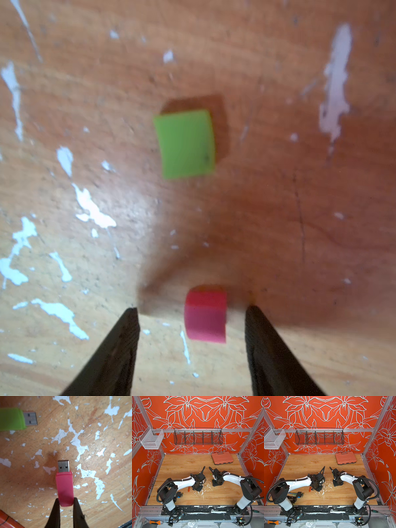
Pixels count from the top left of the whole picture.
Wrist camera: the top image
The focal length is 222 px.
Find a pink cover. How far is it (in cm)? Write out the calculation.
Pixel: (205, 317)
Endpoints: (184, 313), (226, 315)
Span in the image = sqrt((226 - 184)^2 + (315 - 313)^2) = 42 px
Physical span ≈ 1.7 cm
Depth = focal length * physical span / span in the image = 222 * 1.7 / 42 = 9.0 cm
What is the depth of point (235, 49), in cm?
6.4
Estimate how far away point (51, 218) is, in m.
0.091
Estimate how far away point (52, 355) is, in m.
0.122
